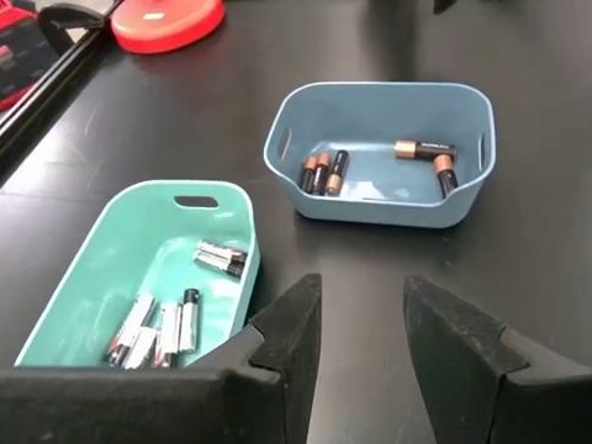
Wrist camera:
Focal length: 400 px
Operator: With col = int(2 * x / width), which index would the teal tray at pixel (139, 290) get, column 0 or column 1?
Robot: Column 0
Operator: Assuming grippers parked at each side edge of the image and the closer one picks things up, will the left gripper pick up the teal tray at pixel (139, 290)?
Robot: Yes
